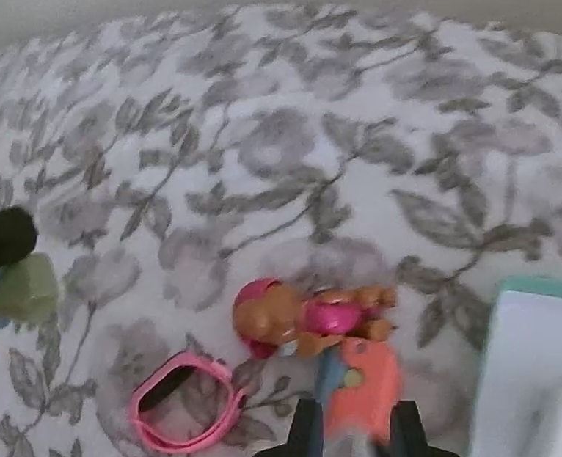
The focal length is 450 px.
is the surface at (224, 414) behind the surface at (320, 218) depth-wise
Answer yes or no. -> no
What is the true 3D distance from the surface at (474, 187) to the surface at (224, 414) (cm)? Tell me briefly. -> I'd say 19.8 centimetres.
What's the extra depth of the surface at (258, 53) beyond the surface at (474, 187) (cm)? Tell me briefly. -> The surface at (258, 53) sits 13.3 centimetres further back.
how much further is the surface at (31, 204) than the surface at (437, 292) from the cam
In cm, please. Tell me briefly. -> I'd say 13.9 centimetres.
